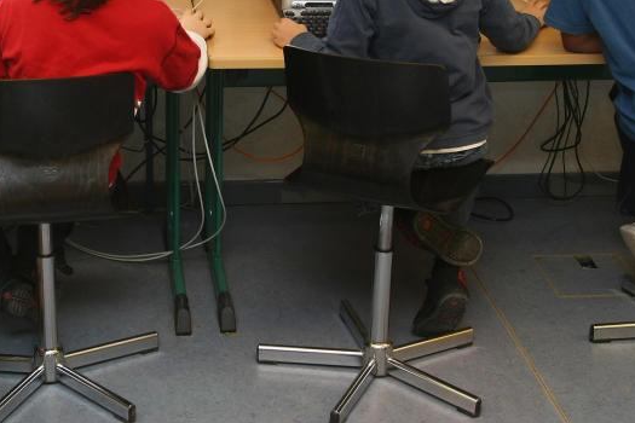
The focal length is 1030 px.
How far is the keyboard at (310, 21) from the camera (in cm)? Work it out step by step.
Edges: (283, 11), (331, 13)
True size ~ 11.7 cm
Apparent size = sqrt((331 - 283)**2 + (13 - 11)**2) = 48 px
Depth = focal length * true size / apparent size = 1030 * 11.7 / 48 = 251.1 cm
